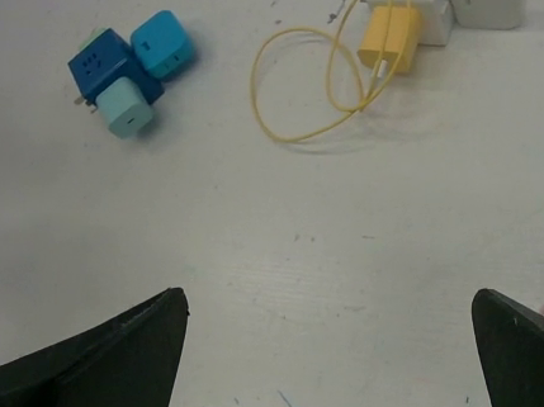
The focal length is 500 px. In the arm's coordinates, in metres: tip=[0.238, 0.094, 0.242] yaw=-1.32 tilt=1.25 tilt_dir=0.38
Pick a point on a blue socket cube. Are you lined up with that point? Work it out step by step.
Blue socket cube: at (108, 61)
Spot straight below the gripper: (446, 372)
Error right in the image ≈ -0.290 m
Error up in the image ≈ 0.294 m
Image right, in the arm's axes = (cos(yaw), sin(yaw)) = (cos(-1.32), sin(-1.32)) = (0.248, -0.969)
Image up, in the arm's axes = (-sin(yaw), cos(yaw)) = (0.969, 0.248)
Move = error right * image right + error up * image up = -0.290 * (0.248, -0.969) + 0.294 * (0.969, 0.248) = (0.213, 0.354) m
Target = tip + move = (0.238, 0.094) + (0.213, 0.354) = (0.451, 0.448) m
Length of the move = sqrt(0.213^2 + 0.354^2) = 0.413 m
Lined up (within 0.02 m)? 0.413 >= 0.02, so no
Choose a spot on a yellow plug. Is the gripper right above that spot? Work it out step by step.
Yellow plug: at (401, 43)
Spot straight below the gripper: (446, 372)
Error right in the image ≈ -0.008 m
Error up in the image ≈ 0.240 m
Image right, in the arm's axes = (cos(yaw), sin(yaw)) = (cos(-1.32), sin(-1.32)) = (0.248, -0.969)
Image up, in the arm's axes = (-sin(yaw), cos(yaw)) = (0.969, 0.248)
Move = error right * image right + error up * image up = -0.008 * (0.248, -0.969) + 0.240 * (0.969, 0.248) = (0.231, 0.067) m
Target = tip + move = (0.238, 0.094) + (0.231, 0.067) = (0.469, 0.161) m
Length of the move = sqrt(0.231^2 + 0.067^2) = 0.241 m
Lined up (within 0.02 m)? 0.241 >= 0.02, so no
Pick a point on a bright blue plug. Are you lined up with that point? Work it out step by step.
Bright blue plug: at (164, 48)
Spot straight below the gripper: (446, 372)
Error right in the image ≈ -0.246 m
Error up in the image ≈ 0.315 m
Image right, in the arm's axes = (cos(yaw), sin(yaw)) = (cos(-1.32), sin(-1.32)) = (0.248, -0.969)
Image up, in the arm's axes = (-sin(yaw), cos(yaw)) = (0.969, 0.248)
Move = error right * image right + error up * image up = -0.246 * (0.248, -0.969) + 0.315 * (0.969, 0.248) = (0.244, 0.316) m
Target = tip + move = (0.238, 0.094) + (0.244, 0.316) = (0.482, 0.410) m
Length of the move = sqrt(0.244^2 + 0.316^2) = 0.399 m
Lined up (within 0.02 m)? 0.399 >= 0.02, so no
